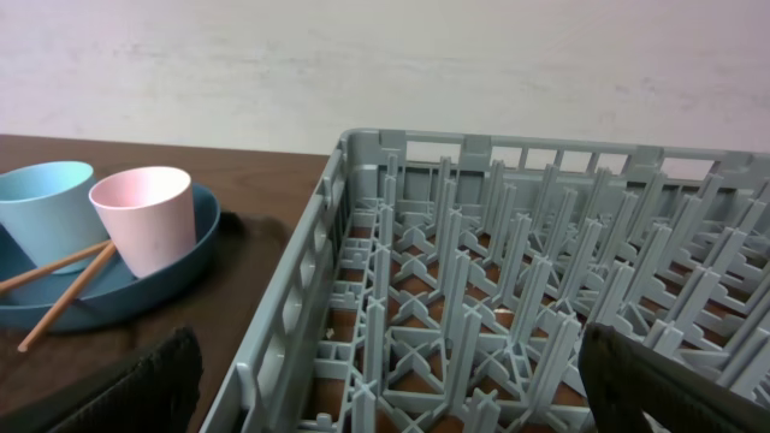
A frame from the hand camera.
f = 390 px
how far do the fingers have to go forward to get to the plate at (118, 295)
A: 15.6 centimeters B: 33.0 centimeters
Answer: A
How far must the end effector move forward until its tips are level with the brown serving tray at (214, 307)?
A: 11.3 centimeters B: 19.3 centimeters
Answer: B
The brown serving tray sits on which side of the fingers, left or right?
A: left B: right
Answer: A
Align with the plate: left or right?
A: right B: left
Answer: B
